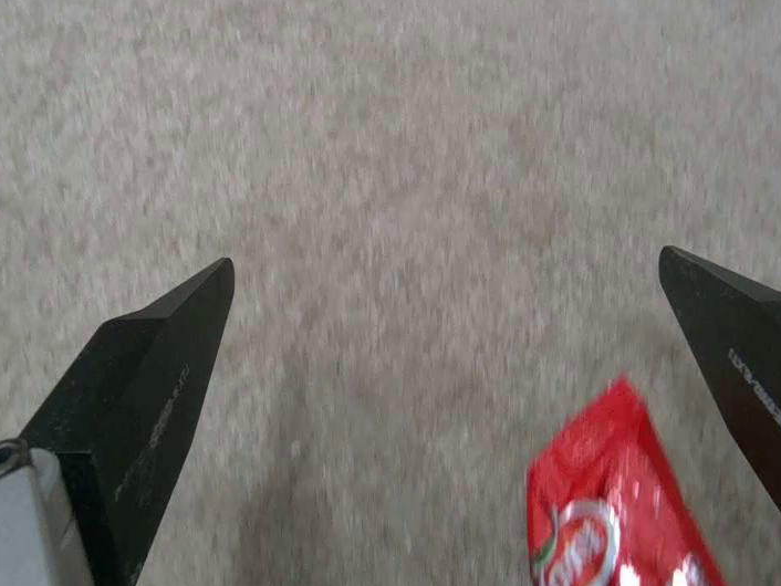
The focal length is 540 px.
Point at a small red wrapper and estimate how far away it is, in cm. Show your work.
Position in the image: (617, 548)
Opposite edges: (531, 562), (681, 495)
Size in the image = √((681 - 531)² + (562 - 495)²) = 164 px
Physical size ≈ 3.1 cm
Distance = focal length · physical size / size in the image = 540 · 3.1 / 164 = 10.2 cm
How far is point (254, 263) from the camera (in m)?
0.158
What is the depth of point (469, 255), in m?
0.158
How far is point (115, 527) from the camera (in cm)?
7.9
